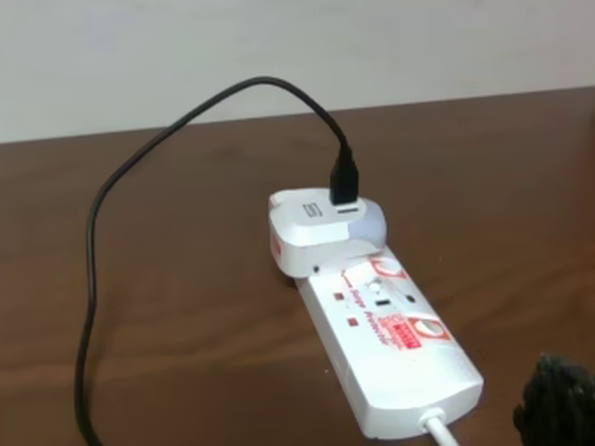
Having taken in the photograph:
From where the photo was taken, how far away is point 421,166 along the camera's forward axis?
0.54 meters

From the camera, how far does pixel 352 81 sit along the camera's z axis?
0.63 metres

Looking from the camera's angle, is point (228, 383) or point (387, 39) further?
point (387, 39)

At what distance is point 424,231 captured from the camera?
446mm

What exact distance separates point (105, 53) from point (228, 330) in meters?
0.34

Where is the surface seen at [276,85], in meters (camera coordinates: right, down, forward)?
(-0.023, -0.145, 0.602)

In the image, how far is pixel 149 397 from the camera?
0.992ft

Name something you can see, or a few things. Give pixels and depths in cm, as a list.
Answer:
- adapter [309,228]: 34.6 cm

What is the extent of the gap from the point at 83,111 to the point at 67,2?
0.11 m

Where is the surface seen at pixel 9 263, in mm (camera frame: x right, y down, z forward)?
(-210, 30, 396)

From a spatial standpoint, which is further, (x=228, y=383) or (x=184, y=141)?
(x=184, y=141)

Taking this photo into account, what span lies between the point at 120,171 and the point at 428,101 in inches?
14.25

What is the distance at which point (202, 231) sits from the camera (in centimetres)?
43.8

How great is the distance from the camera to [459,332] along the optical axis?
1.166 feet

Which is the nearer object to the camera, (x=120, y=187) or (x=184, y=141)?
(x=120, y=187)

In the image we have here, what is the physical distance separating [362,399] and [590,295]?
0.19m

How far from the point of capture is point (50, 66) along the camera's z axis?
0.53 meters

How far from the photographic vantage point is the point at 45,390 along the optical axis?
30.1 cm
